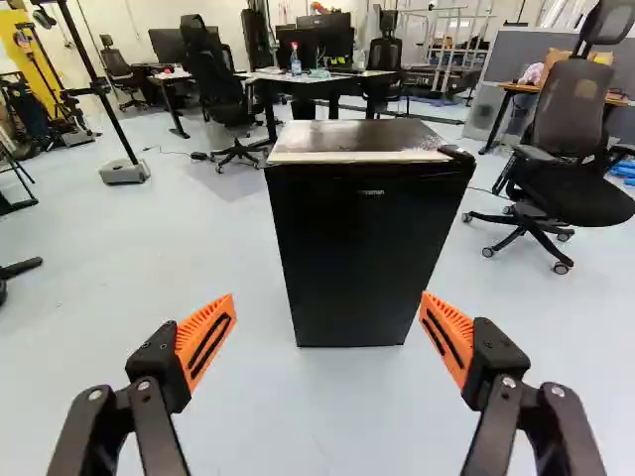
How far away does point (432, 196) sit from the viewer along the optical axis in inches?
22.33

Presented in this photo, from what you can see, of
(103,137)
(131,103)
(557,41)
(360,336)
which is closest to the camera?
(360,336)

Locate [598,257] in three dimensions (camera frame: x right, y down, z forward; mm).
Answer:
(1745, 64, 1469)

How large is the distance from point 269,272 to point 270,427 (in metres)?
0.76

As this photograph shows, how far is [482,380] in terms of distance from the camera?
11.1 cm

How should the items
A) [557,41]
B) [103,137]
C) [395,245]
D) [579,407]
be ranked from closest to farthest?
[579,407]
[395,245]
[557,41]
[103,137]

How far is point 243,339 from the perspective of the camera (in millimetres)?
1061

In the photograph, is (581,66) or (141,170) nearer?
(581,66)

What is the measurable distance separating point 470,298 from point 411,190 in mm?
967

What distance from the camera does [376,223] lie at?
2.016 ft

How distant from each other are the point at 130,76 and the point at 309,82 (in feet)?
18.79

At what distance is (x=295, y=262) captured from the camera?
699 millimetres

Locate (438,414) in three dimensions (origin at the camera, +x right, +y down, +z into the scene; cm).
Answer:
(39.9, 60.0, 84.4)

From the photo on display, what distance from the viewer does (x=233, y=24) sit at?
5.15m

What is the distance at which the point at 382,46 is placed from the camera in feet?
8.01

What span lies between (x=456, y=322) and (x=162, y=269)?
1.66 m

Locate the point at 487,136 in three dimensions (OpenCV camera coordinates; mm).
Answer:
(2159, -1494, 3151)

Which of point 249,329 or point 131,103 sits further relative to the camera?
point 131,103

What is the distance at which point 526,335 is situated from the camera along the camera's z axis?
1080 mm

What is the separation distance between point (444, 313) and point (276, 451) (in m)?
0.91

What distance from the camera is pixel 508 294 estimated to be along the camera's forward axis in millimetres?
1261

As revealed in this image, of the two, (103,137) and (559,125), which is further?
(103,137)

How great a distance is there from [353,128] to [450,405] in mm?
1028
